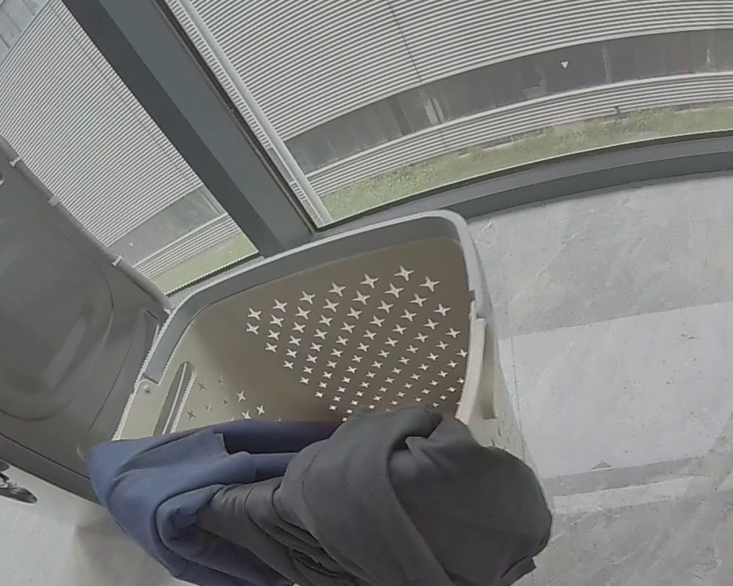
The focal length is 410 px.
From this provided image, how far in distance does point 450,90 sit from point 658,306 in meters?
0.61

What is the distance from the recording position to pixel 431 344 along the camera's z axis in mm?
503

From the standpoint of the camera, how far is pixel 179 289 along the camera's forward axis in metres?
1.36

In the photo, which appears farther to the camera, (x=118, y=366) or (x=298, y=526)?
(x=118, y=366)

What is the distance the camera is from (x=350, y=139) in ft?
3.21

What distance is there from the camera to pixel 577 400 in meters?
0.54

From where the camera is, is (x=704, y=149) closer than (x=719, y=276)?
No

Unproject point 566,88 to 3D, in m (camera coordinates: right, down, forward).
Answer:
(0.401, -0.460, 0.812)

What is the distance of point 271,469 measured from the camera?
0.37m

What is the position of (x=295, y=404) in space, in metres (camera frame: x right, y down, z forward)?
(-0.111, 0.166, 0.618)

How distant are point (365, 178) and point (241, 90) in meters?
0.35

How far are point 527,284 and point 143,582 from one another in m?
0.99

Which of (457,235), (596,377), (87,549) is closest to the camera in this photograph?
(457,235)

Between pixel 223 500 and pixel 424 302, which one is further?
pixel 424 302

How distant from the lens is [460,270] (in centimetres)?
40.1

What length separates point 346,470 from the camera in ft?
0.72

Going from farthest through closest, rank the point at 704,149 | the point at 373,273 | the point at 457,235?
the point at 704,149 > the point at 373,273 > the point at 457,235

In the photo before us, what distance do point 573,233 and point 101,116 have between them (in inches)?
44.26

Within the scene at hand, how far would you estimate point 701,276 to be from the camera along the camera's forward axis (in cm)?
58.8

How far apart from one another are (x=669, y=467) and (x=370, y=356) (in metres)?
0.43

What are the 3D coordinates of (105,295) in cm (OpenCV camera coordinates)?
(-45.7, -1.7, 68.9)

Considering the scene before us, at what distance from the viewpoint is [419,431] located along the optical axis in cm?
22.9

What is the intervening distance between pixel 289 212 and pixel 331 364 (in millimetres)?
597
